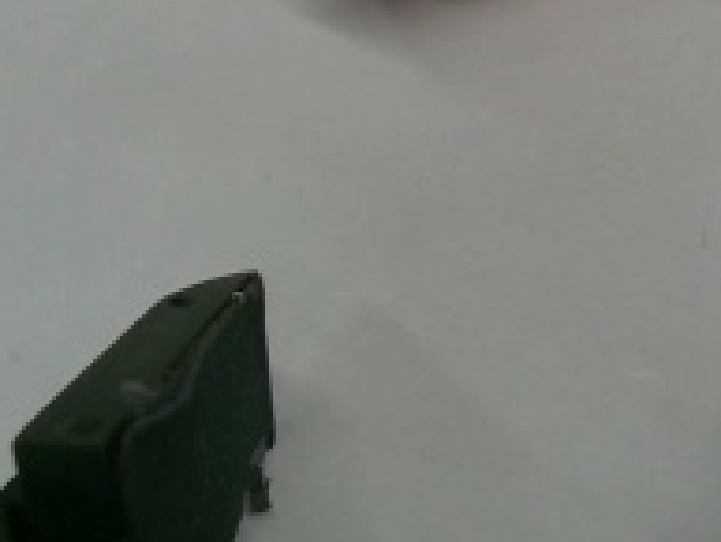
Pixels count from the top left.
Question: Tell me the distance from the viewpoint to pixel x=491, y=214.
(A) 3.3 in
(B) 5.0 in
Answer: B

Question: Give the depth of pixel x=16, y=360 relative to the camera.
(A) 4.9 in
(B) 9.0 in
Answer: A

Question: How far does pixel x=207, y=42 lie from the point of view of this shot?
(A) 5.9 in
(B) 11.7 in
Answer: A

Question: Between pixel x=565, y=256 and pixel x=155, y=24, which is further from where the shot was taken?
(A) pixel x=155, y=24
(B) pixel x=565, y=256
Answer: A

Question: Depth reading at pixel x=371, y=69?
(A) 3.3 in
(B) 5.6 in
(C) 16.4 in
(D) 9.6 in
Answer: B

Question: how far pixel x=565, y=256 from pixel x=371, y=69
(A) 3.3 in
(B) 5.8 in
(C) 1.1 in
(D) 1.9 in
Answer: D

